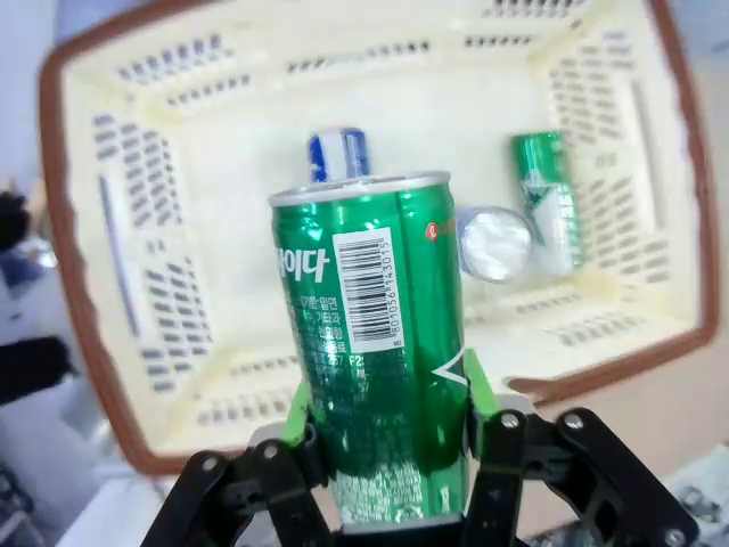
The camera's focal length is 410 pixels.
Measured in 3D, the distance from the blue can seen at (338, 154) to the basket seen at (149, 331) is 8 inches.
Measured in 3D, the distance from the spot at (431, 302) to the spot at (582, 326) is 9 inches.
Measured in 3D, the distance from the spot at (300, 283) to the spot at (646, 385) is 20 inches.
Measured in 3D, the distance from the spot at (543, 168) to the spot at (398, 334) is 12 inches.
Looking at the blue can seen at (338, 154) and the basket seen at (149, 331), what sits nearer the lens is the basket.
